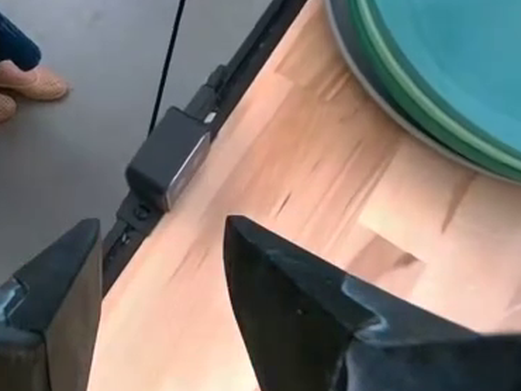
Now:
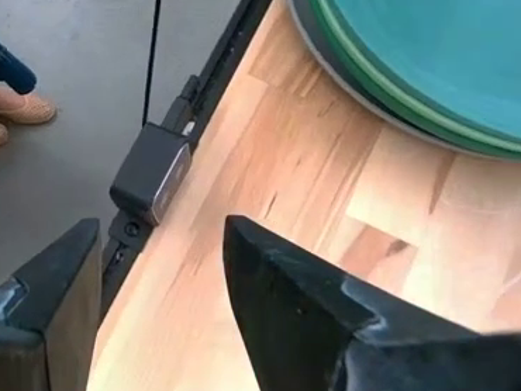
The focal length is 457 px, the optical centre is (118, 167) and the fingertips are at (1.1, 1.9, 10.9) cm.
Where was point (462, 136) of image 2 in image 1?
[486, 156]
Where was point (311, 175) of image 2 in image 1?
[327, 179]
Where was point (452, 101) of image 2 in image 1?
[481, 120]
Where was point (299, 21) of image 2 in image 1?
[334, 23]
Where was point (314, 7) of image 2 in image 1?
[353, 10]
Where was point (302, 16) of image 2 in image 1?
[338, 17]
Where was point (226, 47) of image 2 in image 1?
[255, 41]
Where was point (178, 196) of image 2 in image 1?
[192, 184]
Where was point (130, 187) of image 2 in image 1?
[146, 170]
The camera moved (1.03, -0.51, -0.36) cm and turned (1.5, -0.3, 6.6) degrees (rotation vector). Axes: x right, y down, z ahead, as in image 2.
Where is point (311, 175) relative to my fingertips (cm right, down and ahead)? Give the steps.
Match in image 1: (327, 179)
Lens distortion: small
With the camera's turn undone = (327, 179) rotated by (-1.5, 0.3, -6.6) degrees = (331, 167)
Parallax in x = 331 - 311 = 20 px
Pixels from centre = 331 - 118 = 213 px
Depth = (focal length * move right - pixels from centre * move ahead) / parallax = (457 * 1.03 - 213 * (-0.36)) / 20 = (470.71 - (-76.68)) / 20 = 547.39 / 20 = 27.4 cm
Right of the camera = (x - centre x) * depth / focal length = (311 - 118) * 27.4 / 457 = 11.6 cm
Down from the camera = (y - centre y) * depth / focal length = (175 - 167) * 27.4 / 457 = 0.5 cm
From the fingertips = (right, down, depth) - fingertips = (11.6, 0.5, 27.4) - (1.1, 1.9, 10.9) = (10.5, -1.4, 16.5) cm
Would the fingertips close on that exact spot? no
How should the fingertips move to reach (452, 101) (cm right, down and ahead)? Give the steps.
Match in image 1: (481, 120)
Lens distortion: small
With the camera's turn undone = (481, 120) rotated by (-1.5, 0.3, -6.6) degrees = (476, 90)
Parallax in x = 476 - 452 = 24 px
Pixels from centre = 476 - 118 = 358 px
Depth = (focal length * move right - pixels from centre * move ahead) / parallax = (457 * 1.03 - 358 * (-0.36)) / 24 = (470.71 - (-128.88)) / 24 = 599.59 / 24 = 25.0 cm
Right of the camera: about 18.5 cm
Down from the camera: about -3.6 cm
From the fingertips = (right, down, depth) - fingertips = (18.5, -3.6, 25.0) - (1.1, 1.9, 10.9) = (17.4, -5.5, 14.1) cm
Would the fingertips close on that exact spot? no
